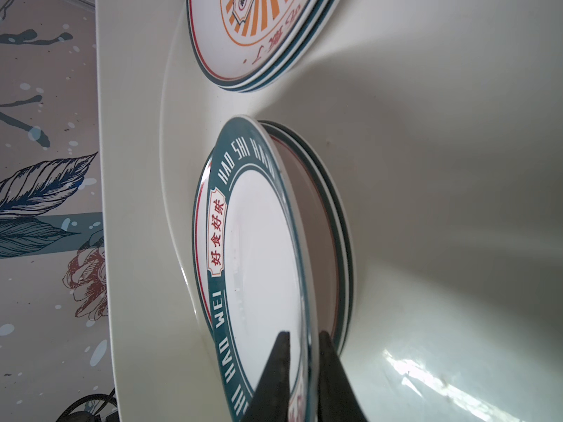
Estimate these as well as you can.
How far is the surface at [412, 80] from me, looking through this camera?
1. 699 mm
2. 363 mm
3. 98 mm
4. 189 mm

3. 98 mm

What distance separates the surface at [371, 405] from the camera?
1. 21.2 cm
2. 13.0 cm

2. 13.0 cm

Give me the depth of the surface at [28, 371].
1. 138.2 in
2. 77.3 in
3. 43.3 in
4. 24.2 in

4. 24.2 in

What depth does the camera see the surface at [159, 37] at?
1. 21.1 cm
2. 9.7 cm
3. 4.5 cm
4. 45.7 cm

1. 21.1 cm

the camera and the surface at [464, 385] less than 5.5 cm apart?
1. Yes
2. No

2. No

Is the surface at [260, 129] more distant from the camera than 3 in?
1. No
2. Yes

2. Yes

